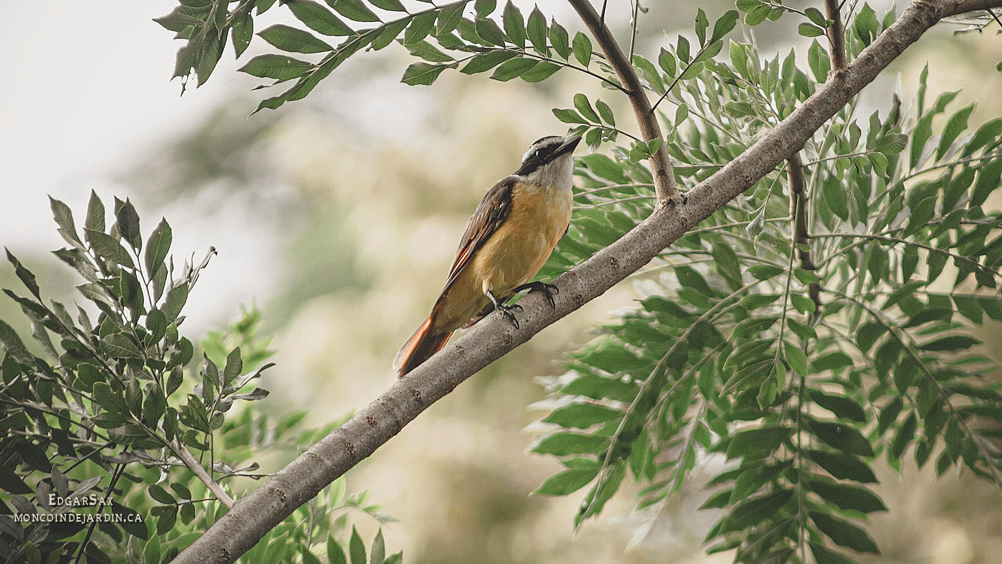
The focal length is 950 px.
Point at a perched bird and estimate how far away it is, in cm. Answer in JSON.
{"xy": [501, 248], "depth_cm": 65.7}
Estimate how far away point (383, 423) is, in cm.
42.4
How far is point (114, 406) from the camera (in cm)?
43.1
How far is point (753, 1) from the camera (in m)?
0.494
